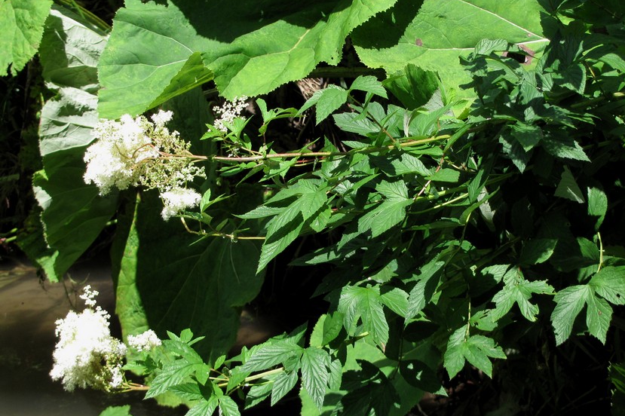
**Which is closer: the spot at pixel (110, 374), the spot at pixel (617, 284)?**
The spot at pixel (617, 284).

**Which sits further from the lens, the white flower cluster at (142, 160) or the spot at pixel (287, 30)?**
The spot at pixel (287, 30).

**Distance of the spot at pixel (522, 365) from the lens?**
About 116 centimetres.

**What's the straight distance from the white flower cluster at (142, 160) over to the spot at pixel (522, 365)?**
About 46 centimetres.

